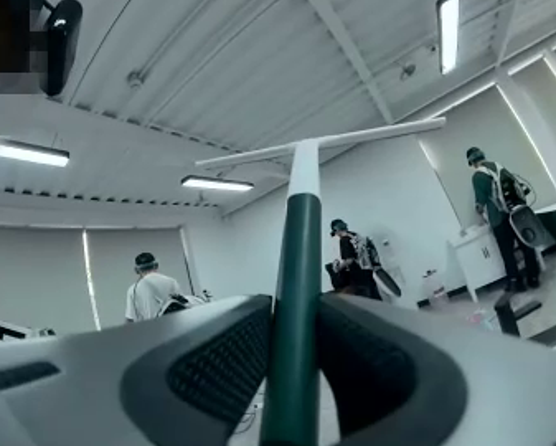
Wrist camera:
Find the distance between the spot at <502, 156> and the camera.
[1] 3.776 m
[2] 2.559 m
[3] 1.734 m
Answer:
2
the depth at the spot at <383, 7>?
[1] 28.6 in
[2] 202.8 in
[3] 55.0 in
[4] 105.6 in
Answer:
3
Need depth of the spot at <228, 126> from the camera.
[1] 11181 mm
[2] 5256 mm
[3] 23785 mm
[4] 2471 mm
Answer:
4
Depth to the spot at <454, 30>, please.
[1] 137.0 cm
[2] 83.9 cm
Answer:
1
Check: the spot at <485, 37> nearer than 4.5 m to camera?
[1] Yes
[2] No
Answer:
1
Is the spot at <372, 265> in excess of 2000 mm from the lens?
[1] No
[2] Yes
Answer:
2
